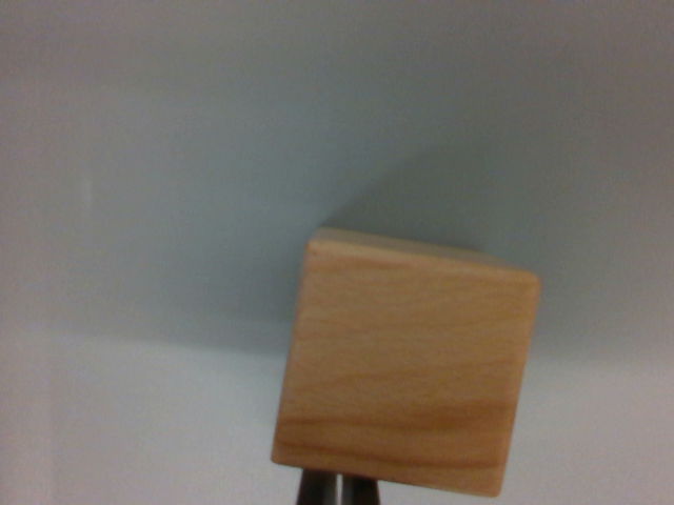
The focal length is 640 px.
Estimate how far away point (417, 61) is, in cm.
14.6
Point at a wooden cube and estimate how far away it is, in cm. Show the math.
Location: (413, 330)
Endpoints: (292, 343), (520, 381)
Apparent size = √((520 − 292)² + (381 − 343)²) = 231 px
True size ≈ 4.2 cm
Depth = focal length × true size / apparent size = 640 × 4.2 / 231 = 11.6 cm
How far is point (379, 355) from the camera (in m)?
0.116
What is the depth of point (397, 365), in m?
0.116
